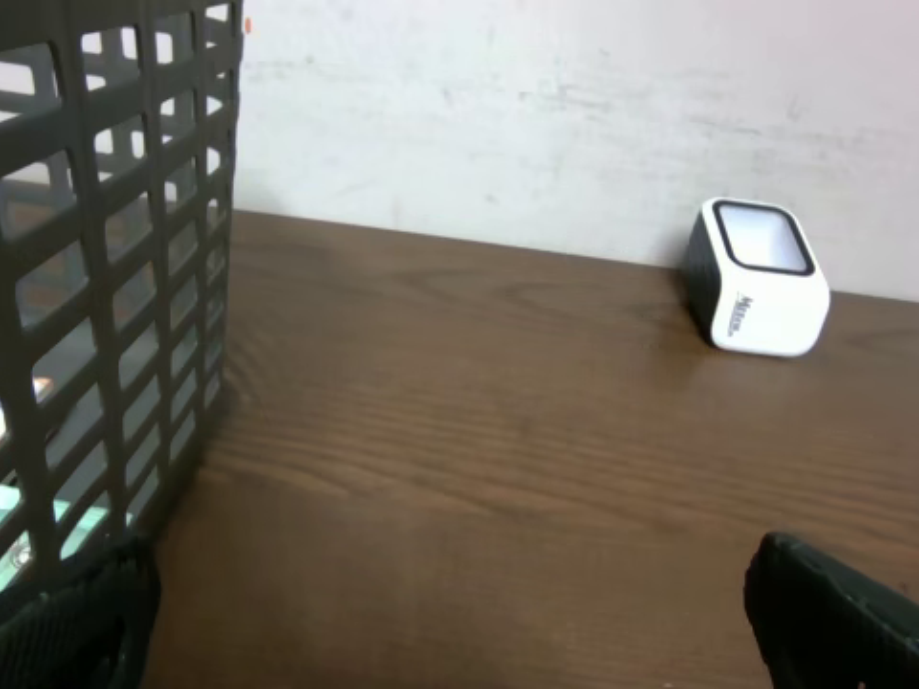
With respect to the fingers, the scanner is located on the right.
